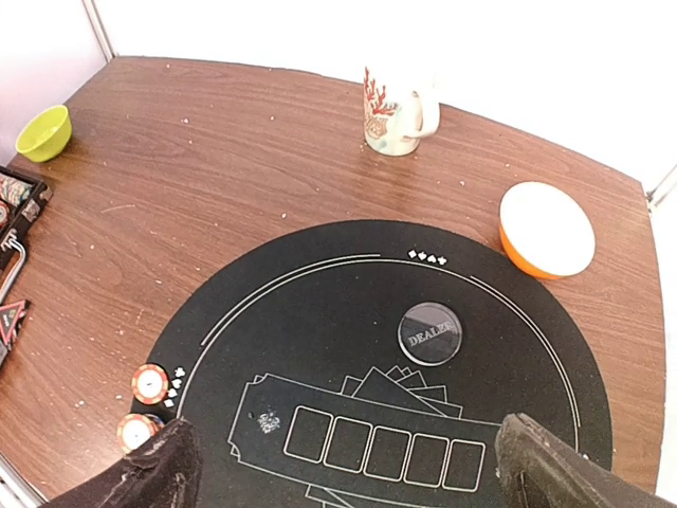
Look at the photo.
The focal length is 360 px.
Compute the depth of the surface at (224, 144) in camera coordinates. Roughly 462 millimeters
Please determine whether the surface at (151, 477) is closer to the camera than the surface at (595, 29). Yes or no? Yes
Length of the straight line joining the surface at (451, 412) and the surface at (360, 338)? Roughly 110 millimeters
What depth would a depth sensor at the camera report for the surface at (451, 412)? Roughly 294 millimeters
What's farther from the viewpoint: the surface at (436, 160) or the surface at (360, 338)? The surface at (436, 160)
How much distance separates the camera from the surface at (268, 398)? Roughly 299 millimeters
